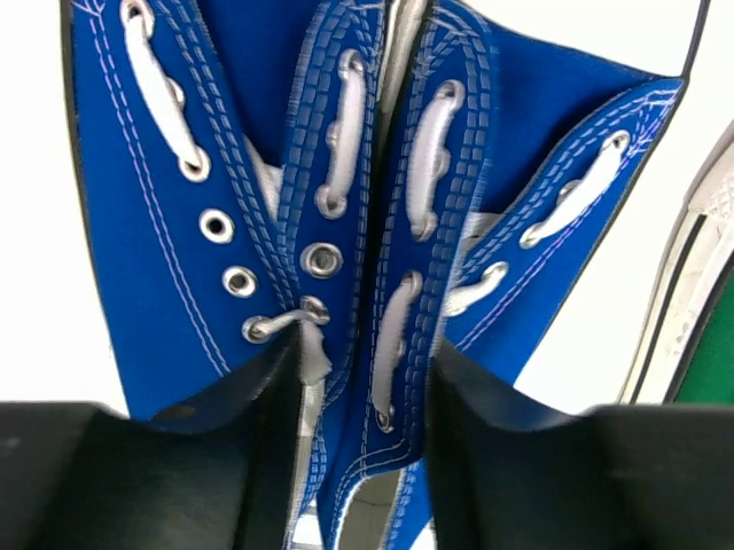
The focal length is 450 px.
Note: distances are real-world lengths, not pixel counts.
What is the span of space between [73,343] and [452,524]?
179 millimetres

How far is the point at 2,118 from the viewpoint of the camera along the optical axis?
15.1 centimetres

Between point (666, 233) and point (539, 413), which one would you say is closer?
point (539, 413)

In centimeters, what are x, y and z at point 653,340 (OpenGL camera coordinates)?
(12.7, -2.8, -19.8)

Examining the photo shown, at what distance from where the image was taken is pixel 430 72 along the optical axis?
124 mm

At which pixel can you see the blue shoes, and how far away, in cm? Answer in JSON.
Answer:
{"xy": [148, 229], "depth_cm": 15.0}

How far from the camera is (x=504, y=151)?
15.7cm

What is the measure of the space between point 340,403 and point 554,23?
14.8 centimetres

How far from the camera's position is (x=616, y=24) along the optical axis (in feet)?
0.50

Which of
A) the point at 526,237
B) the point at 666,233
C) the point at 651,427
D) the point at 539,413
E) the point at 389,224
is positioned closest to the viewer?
the point at 651,427

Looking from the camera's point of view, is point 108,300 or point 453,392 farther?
point 108,300

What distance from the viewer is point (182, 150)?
0.14m

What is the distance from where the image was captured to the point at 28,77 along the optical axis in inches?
5.76

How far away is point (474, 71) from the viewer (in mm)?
118

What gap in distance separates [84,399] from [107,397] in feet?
0.05

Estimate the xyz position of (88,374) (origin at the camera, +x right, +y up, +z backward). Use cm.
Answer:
(-12.1, -4.2, -19.3)

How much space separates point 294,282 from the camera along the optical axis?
143 millimetres

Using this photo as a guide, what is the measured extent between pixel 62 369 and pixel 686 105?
0.887 feet
